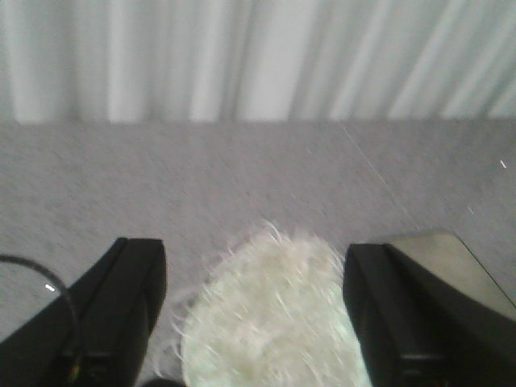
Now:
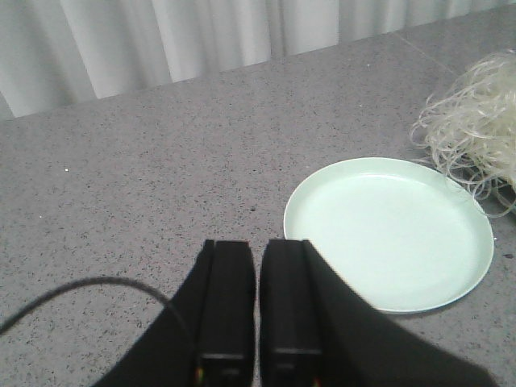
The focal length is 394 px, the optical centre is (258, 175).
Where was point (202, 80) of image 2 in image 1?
[142, 125]
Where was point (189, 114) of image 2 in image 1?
[118, 163]
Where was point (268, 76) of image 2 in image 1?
[210, 138]
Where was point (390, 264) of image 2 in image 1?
out of view
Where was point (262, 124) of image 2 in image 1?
[192, 194]
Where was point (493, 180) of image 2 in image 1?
hidden
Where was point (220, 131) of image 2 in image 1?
[146, 192]
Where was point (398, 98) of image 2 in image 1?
[328, 196]
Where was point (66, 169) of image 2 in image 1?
out of view
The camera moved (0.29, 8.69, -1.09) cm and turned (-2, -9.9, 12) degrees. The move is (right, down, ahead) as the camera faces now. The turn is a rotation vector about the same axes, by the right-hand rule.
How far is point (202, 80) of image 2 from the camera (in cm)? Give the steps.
Same point in image 1: (142, 125)
Lens distortion: small
Corrected for the turn = (142, 125) rotated by (2, 9.9, -12) degrees = (203, 131)
Disparity in y = 131 − 80 = 51 px
Pixels from centre = 131 − 175 = -44 px
Depth = (focal length × move down − pixels from centre × move ahead) / disparity = (394 × 8.69 − (-44) × (-1.09)) / 51 = (3423.86 − 47.96) / 51 = 3375.9 / 51 = 66.2 cm
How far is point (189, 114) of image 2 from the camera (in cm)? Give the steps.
Same point in image 1: (118, 163)
Lens distortion: small
Corrected for the turn = (118, 163) rotated by (2, 9.9, -12) degrees = (190, 171)
Disparity in y = 171 − 114 = 57 px
Pixels from centre = 171 − 175 = -4 px
Depth = (focal length × move down − pixels from centre × move ahead) / disparity = (394 × 8.69 − (-4) × (-1.09)) / 57 = (3423.86 − 4.36) / 57 = 3419.5 / 57 = 60.0 cm
